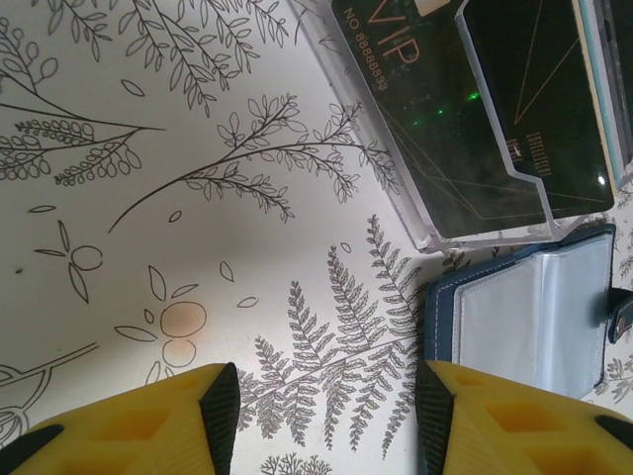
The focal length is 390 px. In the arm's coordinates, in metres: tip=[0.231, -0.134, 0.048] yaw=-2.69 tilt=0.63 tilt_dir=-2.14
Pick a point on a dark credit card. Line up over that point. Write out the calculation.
Dark credit card: at (413, 59)
Where the gripper would land: (266, 331)
Offset right in the image ≈ 0.035 m
Offset up in the image ≈ 0.081 m
Image right, in the arm's axes = (cos(yaw), sin(yaw)) = (cos(-2.69), sin(-2.69)) = (-0.900, -0.436)
Image up, in the arm's axes = (-sin(yaw), cos(yaw)) = (0.436, -0.900)
Move = offset right × image right + offset up × image up = 0.035 × (-0.900, -0.436) + 0.081 × (0.436, -0.900) = (0.004, -0.088) m
New position = tip + move = (0.231, -0.134) + (0.004, -0.088) = (0.235, -0.222) m
Distance to move = √(0.004² + (-0.088)²) = 0.088 m
Lined up to begin with (within 0.02 m)? 0.088 ≥ 0.02, so no
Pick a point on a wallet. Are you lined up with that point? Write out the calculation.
Wallet: at (530, 316)
Where the gripper would land: (266, 331)
Offset right in the image ≈ 0.133 m
Offset up in the image ≈ -0.019 m (measured in the arm's xy plane; from this camera angle, the point appears above the landing spot)
Image right, in the arm's axes = (cos(yaw), sin(yaw)) = (cos(-2.69), sin(-2.69)) = (-0.900, -0.436)
Image up, in the arm's axes = (-sin(yaw), cos(yaw)) = (0.436, -0.900)
Move = offset right × image right + offset up × image up = 0.133 × (-0.900, -0.436) + (-0.019) × (0.436, -0.900) = (-0.128, -0.041) m
New position = tip + move = (0.231, -0.134) + (-0.128, -0.041) = (0.103, -0.175) m
Distance to move = √((-0.128)² + (-0.041)²) = 0.134 m
Lined up (within 0.02 m)? 0.134 ≥ 0.02, so no
